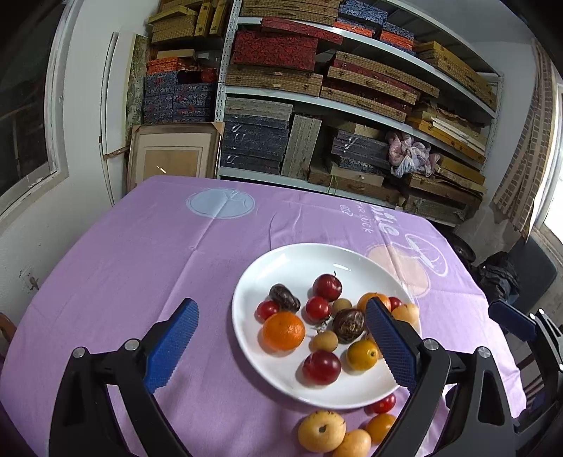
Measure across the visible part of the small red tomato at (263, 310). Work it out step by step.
Actual span ≈ 2.9 cm
Edge pixels: (256, 316), (276, 303)
Apparent span = √((276 - 256)² + (316 - 303)²) = 24 px
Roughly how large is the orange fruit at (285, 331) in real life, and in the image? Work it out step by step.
Actual span ≈ 4.6 cm
Edge pixels: (261, 331), (305, 331)
Apparent span = 305 - 261 = 44 px
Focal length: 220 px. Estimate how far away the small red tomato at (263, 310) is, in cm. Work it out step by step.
Distance = focal length · actual span / apparent span = 220 · 2.9 / 24 = 26.6 cm
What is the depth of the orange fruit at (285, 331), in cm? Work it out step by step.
Distance = focal length · actual span / apparent span = 220 · 4.6 / 44 = 23.0 cm
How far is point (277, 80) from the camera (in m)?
0.942
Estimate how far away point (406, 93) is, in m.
0.867
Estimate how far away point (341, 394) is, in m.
0.184
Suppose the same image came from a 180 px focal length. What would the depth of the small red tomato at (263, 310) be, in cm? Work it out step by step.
Distance = focal length · actual span / apparent span = 180 · 2.9 / 24 = 21.8 cm
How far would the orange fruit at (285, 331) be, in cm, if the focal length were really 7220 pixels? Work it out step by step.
Distance = focal length · actual span / apparent span = 7220 · 4.6 / 44 = 754.8 cm
